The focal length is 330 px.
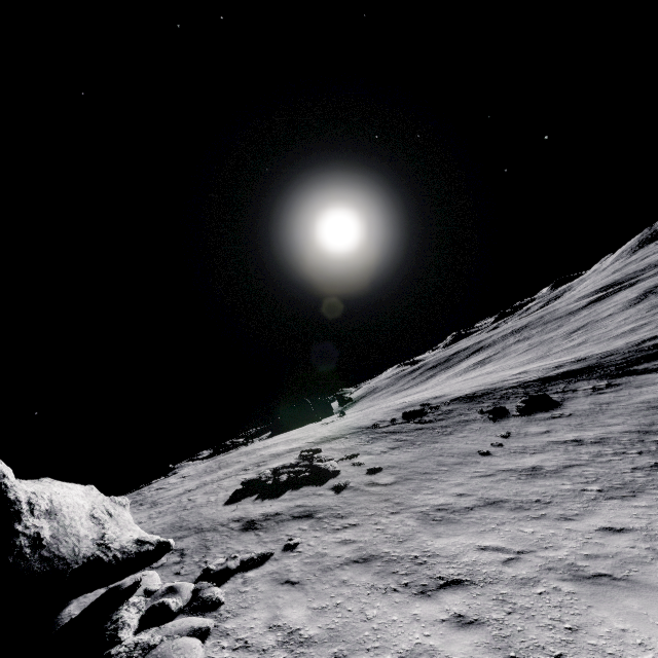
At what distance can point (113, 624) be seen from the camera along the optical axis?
645 cm

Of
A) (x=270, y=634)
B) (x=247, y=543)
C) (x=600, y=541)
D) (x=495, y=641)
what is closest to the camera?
(x=495, y=641)

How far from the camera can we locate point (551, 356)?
3847cm

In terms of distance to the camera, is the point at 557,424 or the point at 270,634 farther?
the point at 557,424

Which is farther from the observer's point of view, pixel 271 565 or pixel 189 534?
pixel 189 534

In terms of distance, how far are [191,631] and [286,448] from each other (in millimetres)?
20922

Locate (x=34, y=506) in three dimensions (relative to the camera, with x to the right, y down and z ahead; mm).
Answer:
(-6449, 3883, 7203)

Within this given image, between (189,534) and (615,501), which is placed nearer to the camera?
(615,501)

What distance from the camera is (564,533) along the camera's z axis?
720 cm

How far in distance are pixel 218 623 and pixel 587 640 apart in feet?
20.5

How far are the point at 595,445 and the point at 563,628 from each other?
413 inches

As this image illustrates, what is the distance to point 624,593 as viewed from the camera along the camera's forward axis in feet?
16.8

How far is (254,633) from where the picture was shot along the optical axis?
5.99 metres

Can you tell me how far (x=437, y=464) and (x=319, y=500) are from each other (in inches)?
215

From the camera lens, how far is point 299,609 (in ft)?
21.1

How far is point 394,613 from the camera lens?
5.77 meters

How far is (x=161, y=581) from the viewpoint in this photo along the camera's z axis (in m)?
8.70

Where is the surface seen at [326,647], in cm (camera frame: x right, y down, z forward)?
(-4, 513, 530)

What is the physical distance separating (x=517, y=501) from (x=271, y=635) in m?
7.30

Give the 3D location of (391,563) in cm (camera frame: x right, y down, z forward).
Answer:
(140, 528, 740)

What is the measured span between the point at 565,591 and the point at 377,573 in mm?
3460

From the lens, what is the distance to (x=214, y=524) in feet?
40.3

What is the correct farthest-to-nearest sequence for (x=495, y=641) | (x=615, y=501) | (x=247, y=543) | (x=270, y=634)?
1. (x=247, y=543)
2. (x=615, y=501)
3. (x=270, y=634)
4. (x=495, y=641)
